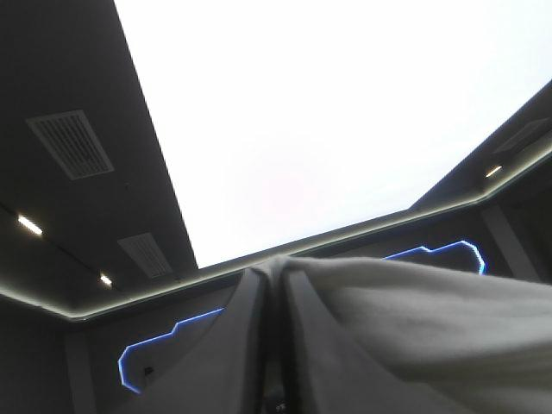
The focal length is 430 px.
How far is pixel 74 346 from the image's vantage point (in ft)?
11.573

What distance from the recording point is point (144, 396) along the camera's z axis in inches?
2.45

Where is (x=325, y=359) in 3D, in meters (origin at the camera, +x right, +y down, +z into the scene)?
(0.009, 0.030, 0.073)

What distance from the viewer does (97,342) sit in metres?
3.525

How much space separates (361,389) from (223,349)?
25mm

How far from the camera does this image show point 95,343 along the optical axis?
352.3 cm

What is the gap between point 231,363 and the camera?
0.236 feet

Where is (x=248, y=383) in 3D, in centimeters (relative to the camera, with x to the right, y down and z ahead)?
(-0.4, 3.0, 6.6)

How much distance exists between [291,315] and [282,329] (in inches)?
0.57

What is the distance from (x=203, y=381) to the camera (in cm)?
6.6

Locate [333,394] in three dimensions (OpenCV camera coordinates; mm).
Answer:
(9, 30, 63)

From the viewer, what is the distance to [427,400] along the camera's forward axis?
0.200ft

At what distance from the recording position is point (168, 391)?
64mm

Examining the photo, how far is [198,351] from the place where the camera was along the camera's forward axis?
0.249 ft
